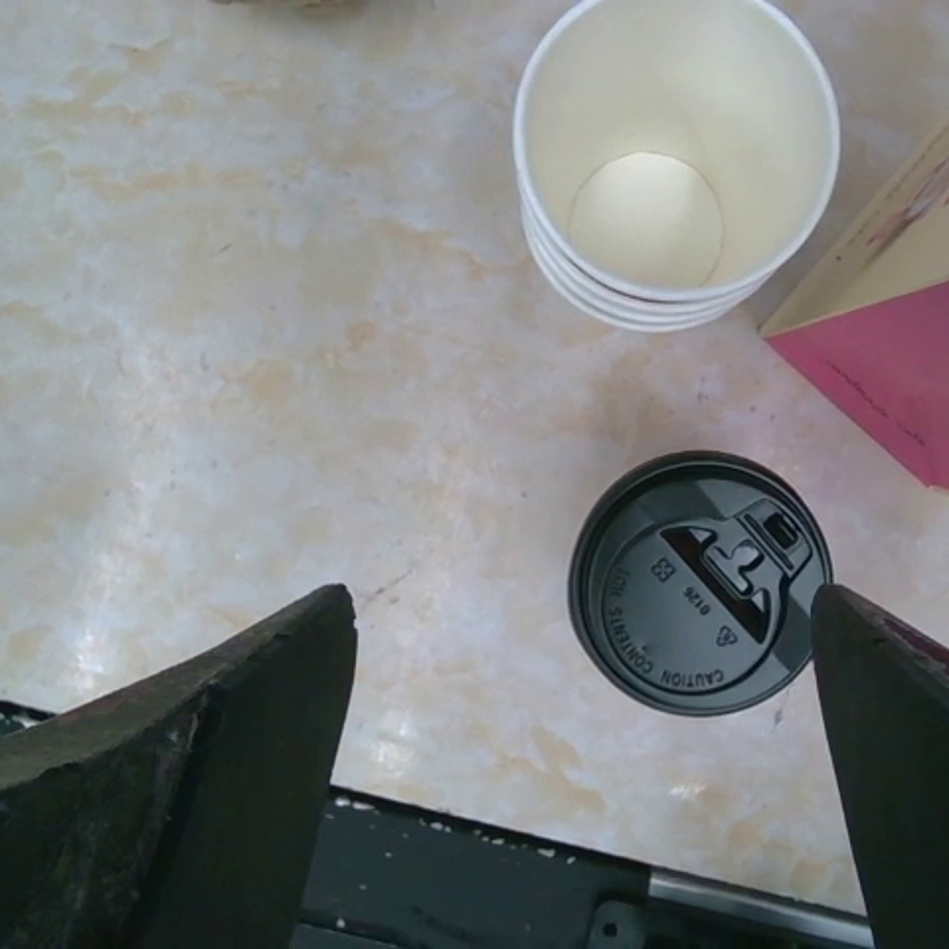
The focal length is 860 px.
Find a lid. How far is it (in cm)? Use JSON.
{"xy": [700, 564], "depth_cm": 28.1}
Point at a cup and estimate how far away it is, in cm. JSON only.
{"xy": [677, 103], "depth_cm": 29.4}
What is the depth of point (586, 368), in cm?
39.4
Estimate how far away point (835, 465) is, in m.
0.400
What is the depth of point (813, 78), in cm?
23.3
